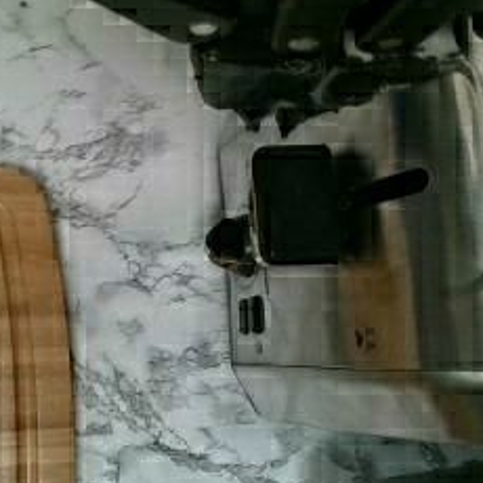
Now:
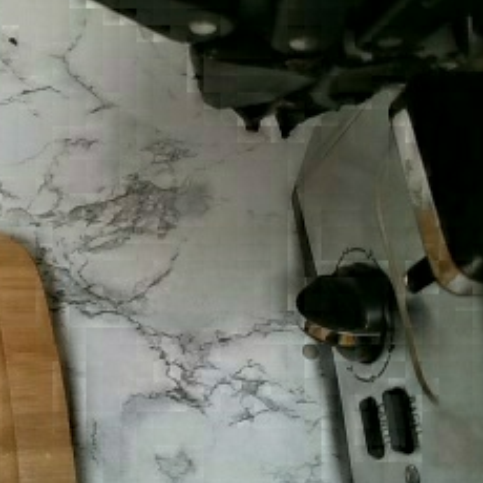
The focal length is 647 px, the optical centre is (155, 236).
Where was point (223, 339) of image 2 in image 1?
[168, 247]
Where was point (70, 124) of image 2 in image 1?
[66, 78]
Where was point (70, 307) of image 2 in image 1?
[63, 221]
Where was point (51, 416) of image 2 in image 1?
[52, 296]
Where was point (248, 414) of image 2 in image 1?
[181, 297]
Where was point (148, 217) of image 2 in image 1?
[121, 156]
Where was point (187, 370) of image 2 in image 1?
[142, 267]
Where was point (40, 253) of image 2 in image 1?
[43, 180]
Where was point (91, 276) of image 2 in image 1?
[78, 198]
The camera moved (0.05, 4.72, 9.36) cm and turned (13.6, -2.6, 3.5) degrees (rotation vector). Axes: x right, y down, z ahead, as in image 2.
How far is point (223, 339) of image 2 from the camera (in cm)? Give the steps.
In image 1: (168, 247)
Lens distortion: small
Corrected for the turn = (168, 247) rotated by (-13.6, 2.6, -3.5) degrees = (204, 403)
Parallax in y = 403 - 339 = 64 px
Pixels from centre = 403 - 236 = 167 px
Depth = (focal length * move down - pixels from centre * move ahead) / parallax = (647 * 4.72 - 167 * 9.36) / 64 = (3053.84 - 1563.12) / 64 = 1490.72 / 64 = 23.3 cm
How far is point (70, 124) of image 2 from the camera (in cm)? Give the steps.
In image 1: (66, 78)
Lens distortion: small
Corrected for the turn = (66, 78) rotated by (-13.6, 2.6, -3.5) degrees = (93, 240)
Parallax in y = 240 - 124 = 116 px
Pixels from centre = 240 - 236 = 4 px
Depth = (focal length * move down - pixels from centre * move ahead) / parallax = (647 * 4.72 - 4 * 9.36) / 116 = (3053.84 - 37.44) / 116 = 3016.4 / 116 = 26.0 cm
